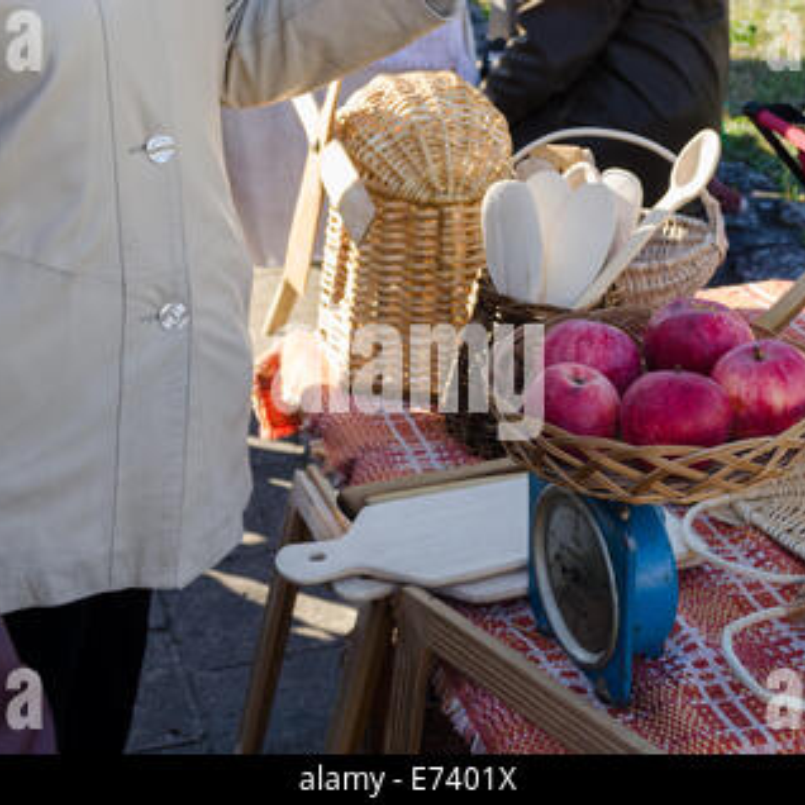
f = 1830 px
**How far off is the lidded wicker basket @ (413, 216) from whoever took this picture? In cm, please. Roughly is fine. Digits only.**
207

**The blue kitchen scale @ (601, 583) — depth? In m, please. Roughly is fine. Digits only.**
1.59

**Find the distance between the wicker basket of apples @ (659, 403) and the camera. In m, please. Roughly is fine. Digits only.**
1.48

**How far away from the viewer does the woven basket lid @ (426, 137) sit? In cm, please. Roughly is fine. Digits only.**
205

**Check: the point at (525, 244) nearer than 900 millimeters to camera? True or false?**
false

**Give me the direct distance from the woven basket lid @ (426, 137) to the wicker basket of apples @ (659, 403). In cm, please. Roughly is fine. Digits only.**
67

